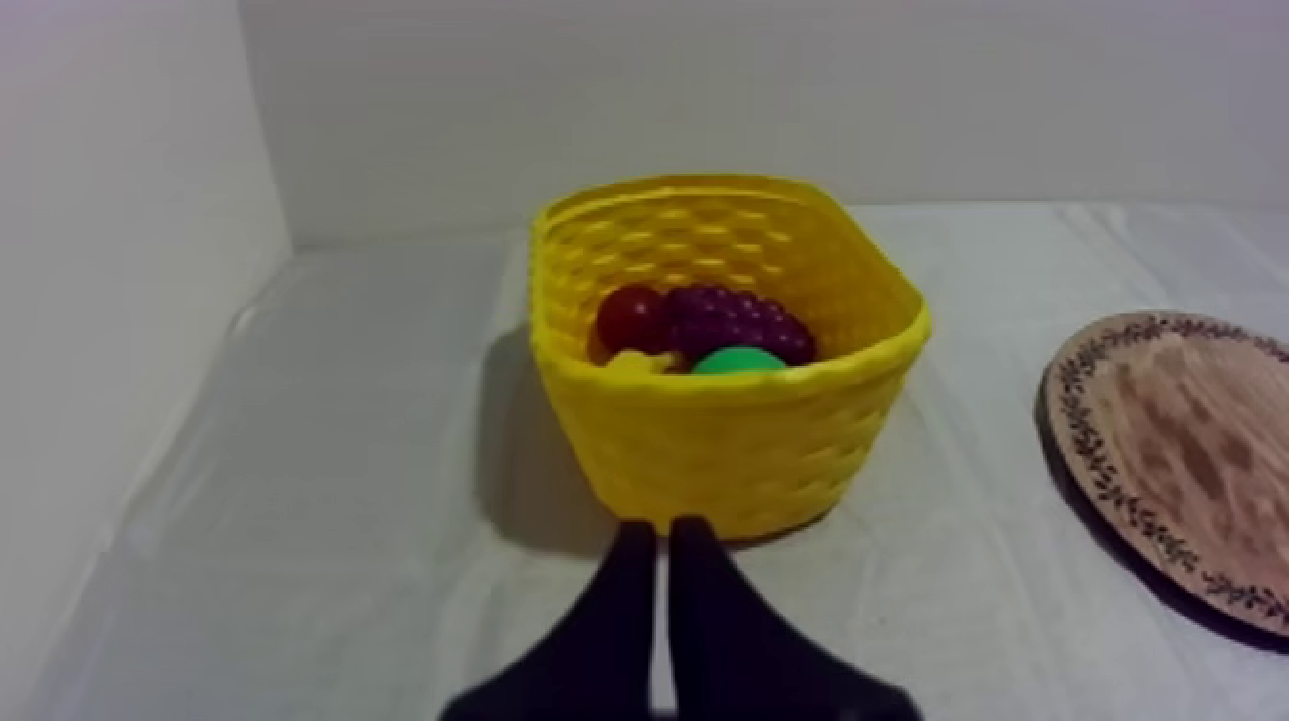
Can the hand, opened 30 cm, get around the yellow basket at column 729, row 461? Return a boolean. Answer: true
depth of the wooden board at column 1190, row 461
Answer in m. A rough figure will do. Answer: 0.36 m
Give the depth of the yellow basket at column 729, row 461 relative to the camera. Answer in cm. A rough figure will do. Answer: 32 cm
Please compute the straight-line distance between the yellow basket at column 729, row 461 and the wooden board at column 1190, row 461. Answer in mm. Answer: 298 mm
